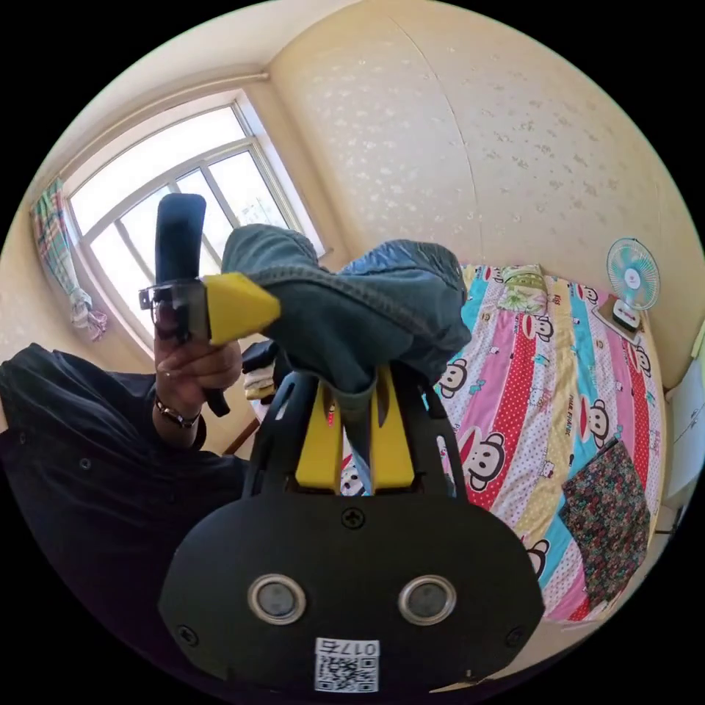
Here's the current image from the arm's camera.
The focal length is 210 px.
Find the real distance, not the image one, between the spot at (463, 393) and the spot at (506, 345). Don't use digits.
three hundred twenty-six millimetres
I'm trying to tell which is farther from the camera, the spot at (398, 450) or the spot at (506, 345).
the spot at (506, 345)
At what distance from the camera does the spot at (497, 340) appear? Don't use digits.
eight hundred ten millimetres
